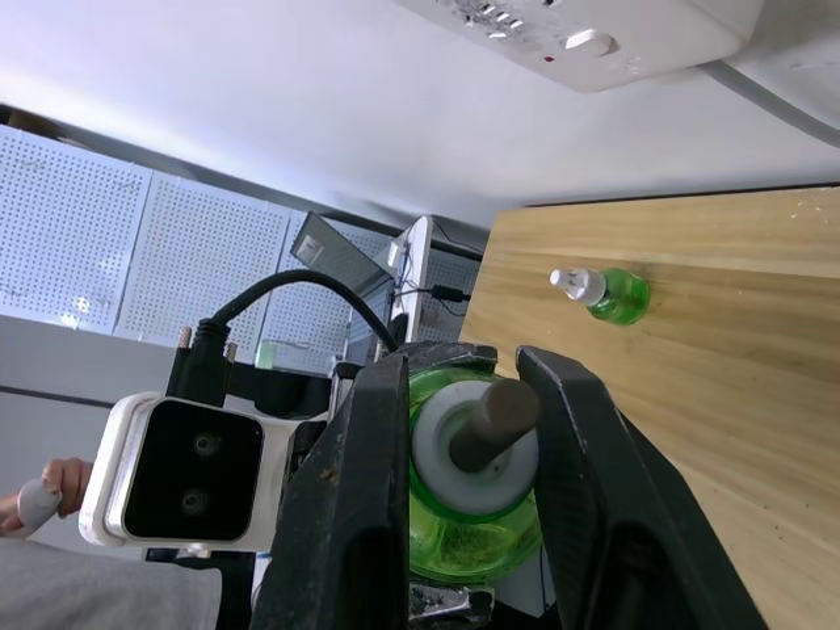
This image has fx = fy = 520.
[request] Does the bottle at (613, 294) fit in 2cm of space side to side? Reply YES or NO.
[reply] NO
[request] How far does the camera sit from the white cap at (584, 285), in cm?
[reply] Its depth is about 40.0cm.
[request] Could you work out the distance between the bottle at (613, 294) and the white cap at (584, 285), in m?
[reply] About 0.025m.
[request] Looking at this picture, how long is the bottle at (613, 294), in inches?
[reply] Roughly 2.4in at its longest.
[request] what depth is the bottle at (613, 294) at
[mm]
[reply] Roughly 404mm from the viewpoint.
